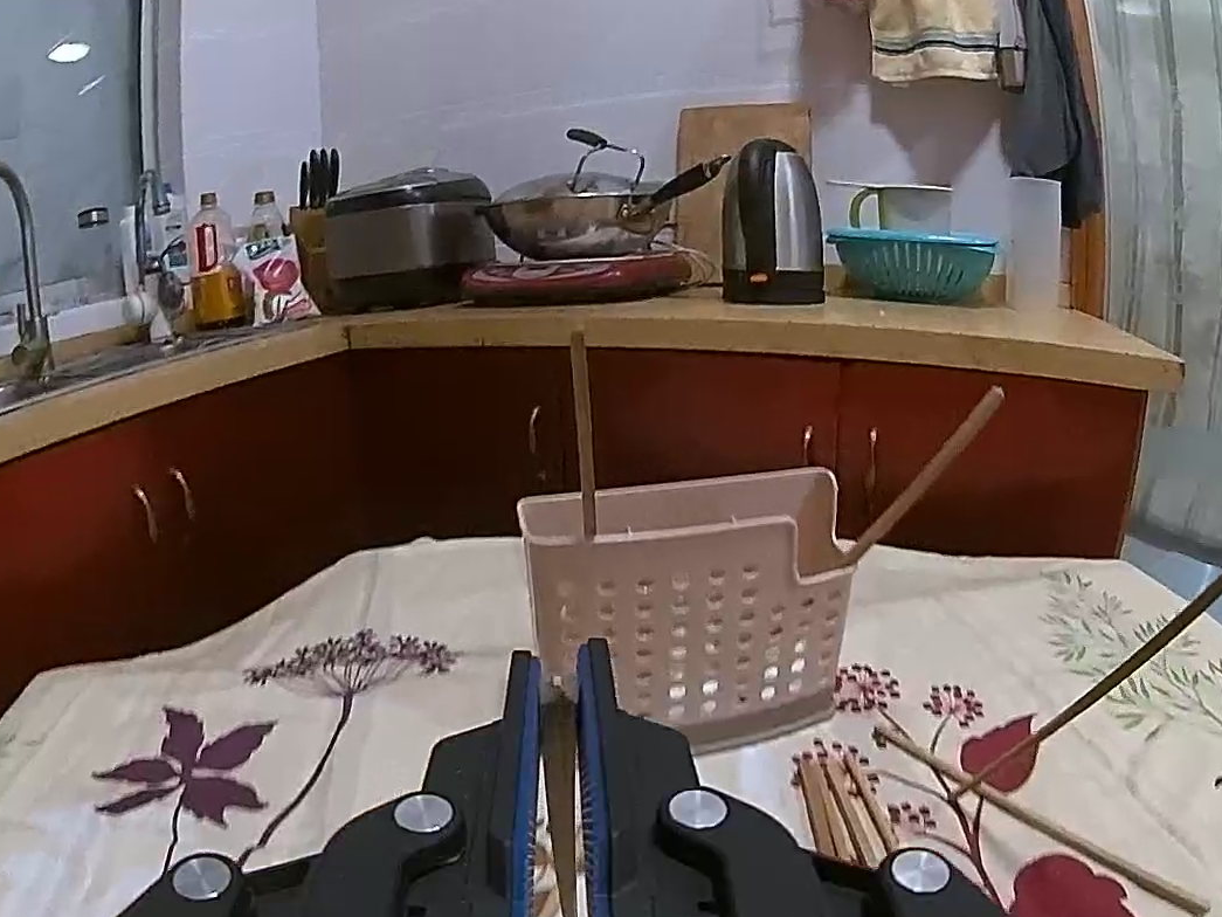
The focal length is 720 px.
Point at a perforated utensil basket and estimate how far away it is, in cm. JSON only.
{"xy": [716, 590], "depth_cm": 36.2}
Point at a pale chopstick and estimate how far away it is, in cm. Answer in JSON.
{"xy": [962, 436], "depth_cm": 32.5}
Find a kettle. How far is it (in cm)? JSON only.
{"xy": [768, 209], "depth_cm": 87.0}
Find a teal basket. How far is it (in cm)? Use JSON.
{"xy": [885, 262], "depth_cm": 95.2}
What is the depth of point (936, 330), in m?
0.703
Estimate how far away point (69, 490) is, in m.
0.668
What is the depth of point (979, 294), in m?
1.011
